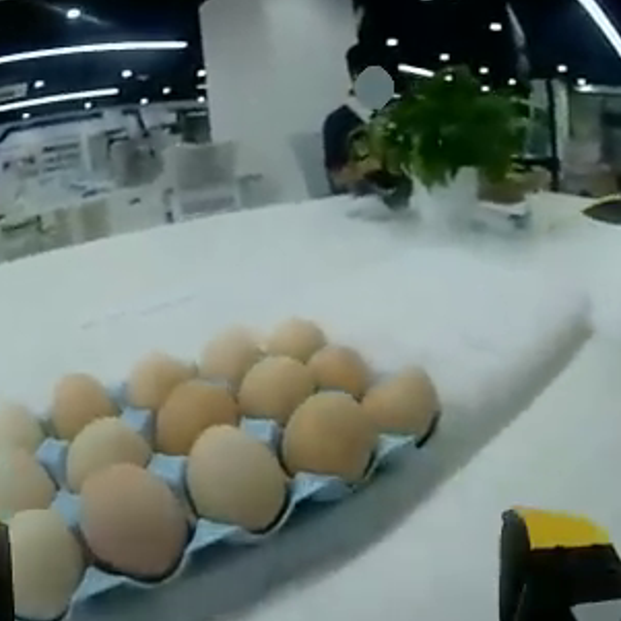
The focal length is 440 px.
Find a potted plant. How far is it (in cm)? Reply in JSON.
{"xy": [456, 135], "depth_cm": 70.3}
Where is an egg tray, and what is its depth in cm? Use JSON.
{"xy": [308, 487], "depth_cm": 16.9}
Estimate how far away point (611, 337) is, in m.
0.320
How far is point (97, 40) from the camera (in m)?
3.871
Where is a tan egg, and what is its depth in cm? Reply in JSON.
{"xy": [236, 475], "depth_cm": 16.5}
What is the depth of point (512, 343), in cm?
33.8
